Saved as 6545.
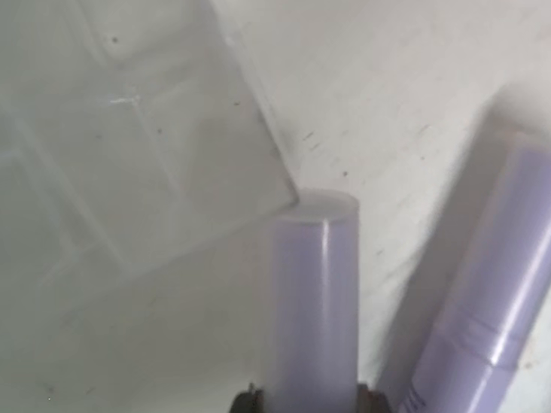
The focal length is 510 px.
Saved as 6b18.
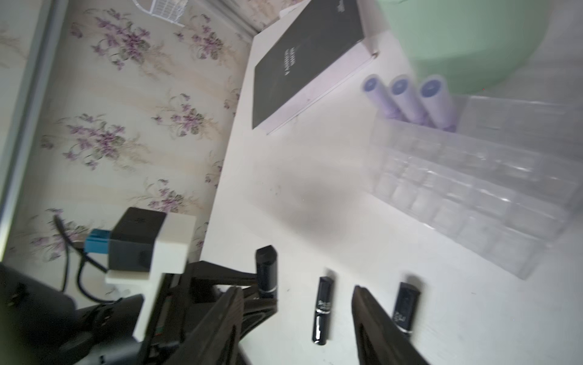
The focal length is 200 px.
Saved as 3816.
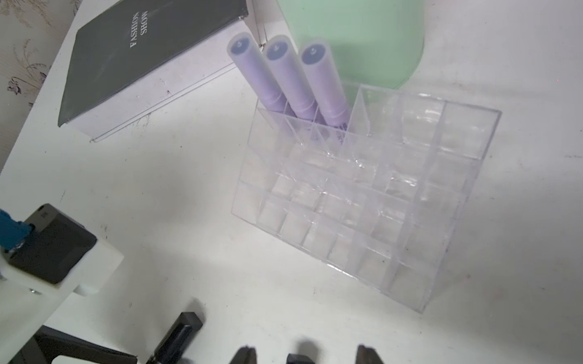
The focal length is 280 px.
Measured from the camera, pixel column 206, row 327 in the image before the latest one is 6.9 centimeters away.
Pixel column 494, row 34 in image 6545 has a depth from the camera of 9.6 centimeters.
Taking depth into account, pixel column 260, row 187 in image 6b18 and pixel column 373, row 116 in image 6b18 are 26.4 centimeters apart.
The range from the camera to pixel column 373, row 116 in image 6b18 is 28.5 centimeters.
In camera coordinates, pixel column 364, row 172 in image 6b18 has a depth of 27.8 centimeters.
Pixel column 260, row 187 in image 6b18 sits 45.0 centimeters from the camera.
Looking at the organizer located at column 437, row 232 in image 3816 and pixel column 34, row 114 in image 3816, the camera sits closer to the organizer located at column 437, row 232 in image 3816.
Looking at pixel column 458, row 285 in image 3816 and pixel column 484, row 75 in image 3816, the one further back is pixel column 484, row 75 in image 3816.
